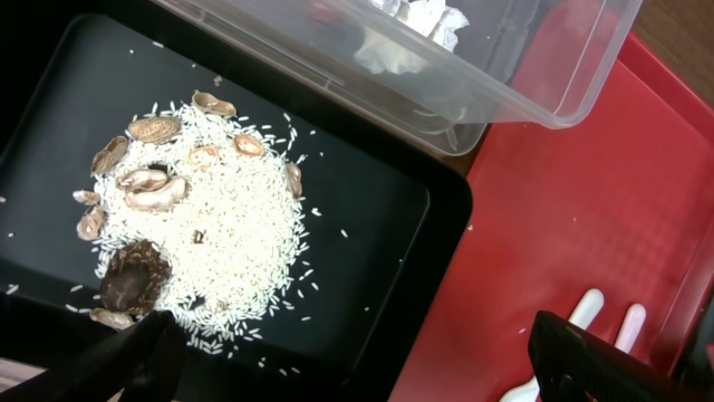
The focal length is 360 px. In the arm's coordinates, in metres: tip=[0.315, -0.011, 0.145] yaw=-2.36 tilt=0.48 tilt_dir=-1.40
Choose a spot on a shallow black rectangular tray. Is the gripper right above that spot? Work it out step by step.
Shallow black rectangular tray: at (387, 195)
Spot straight below the gripper: (290, 237)
Error right in the image ≈ 0.069 m
Error up in the image ≈ 0.027 m
Image right, in the arm's axes = (cos(yaw), sin(yaw)) = (cos(-2.36), sin(-2.36)) = (-0.710, -0.704)
Image up, in the arm's axes = (-sin(yaw), cos(yaw)) = (0.704, -0.710)
Move = error right · image right + error up · image up = 0.069 · (-0.710, -0.704) + 0.027 · (0.704, -0.710) = (-0.030, -0.068) m
New position = tip + move = (0.315, -0.011) + (-0.030, -0.068) = (0.285, -0.079) m
Distance to move = √((-0.030)² + (-0.068)²) = 0.074 m
Lined up (within 0.02 m)? 0.074 ≥ 0.02, so no
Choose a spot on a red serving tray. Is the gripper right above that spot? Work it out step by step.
Red serving tray: at (594, 191)
Spot straight below the gripper: (290, 237)
Error right in the image ≈ 0.264 m
Error up in the image ≈ 0.031 m
Image right, in the arm's axes = (cos(yaw), sin(yaw)) = (cos(-2.36), sin(-2.36)) = (-0.710, -0.704)
Image up, in the arm's axes = (-sin(yaw), cos(yaw)) = (0.704, -0.710)
Move = error right · image right + error up · image up = 0.264 · (-0.710, -0.704) + 0.031 · (0.704, -0.710) = (-0.166, -0.208) m
New position = tip + move = (0.315, -0.011) + (-0.166, -0.208) = (0.149, -0.219) m
Distance to move = √((-0.166)² + (-0.208)²) = 0.266 m
Lined up (within 0.02 m)? 0.266 ≥ 0.02, so no
